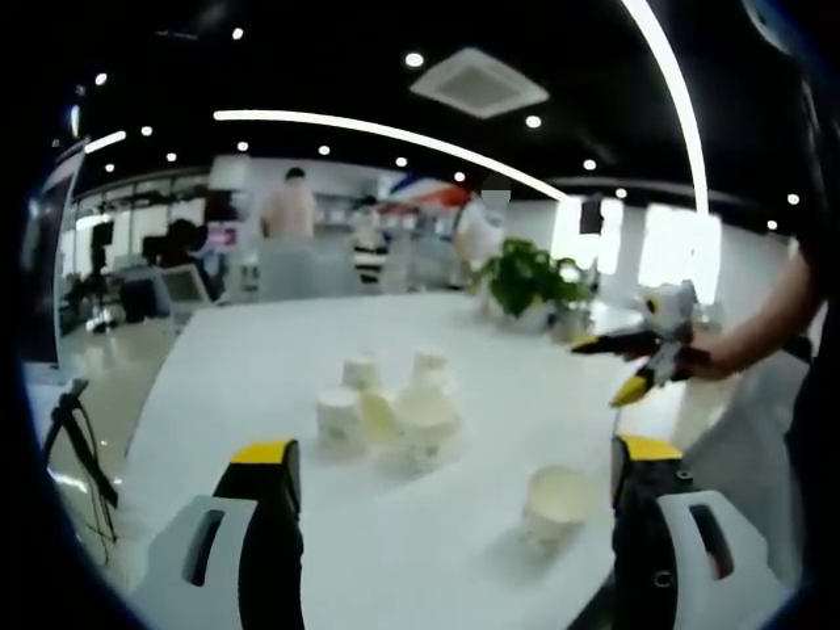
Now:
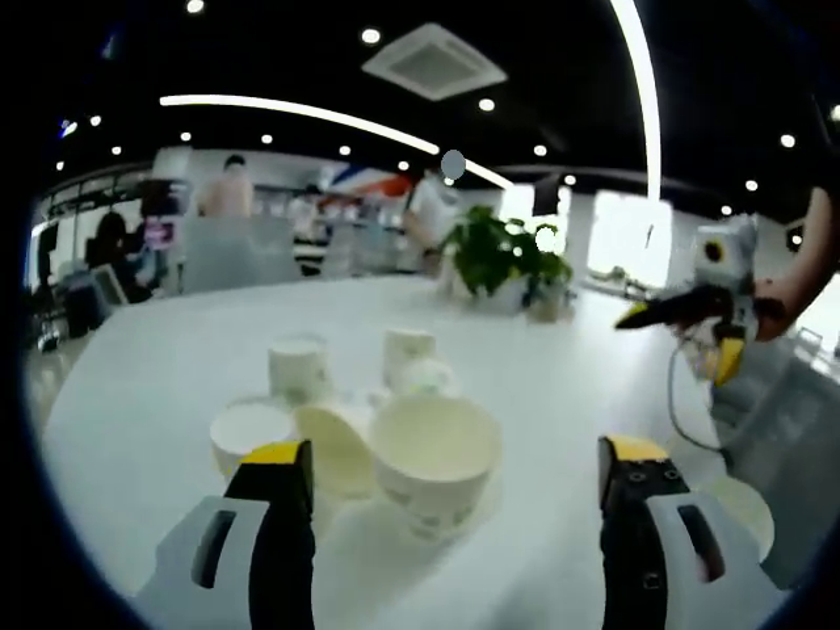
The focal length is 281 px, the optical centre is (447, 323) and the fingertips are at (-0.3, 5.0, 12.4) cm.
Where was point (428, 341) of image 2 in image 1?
[443, 362]
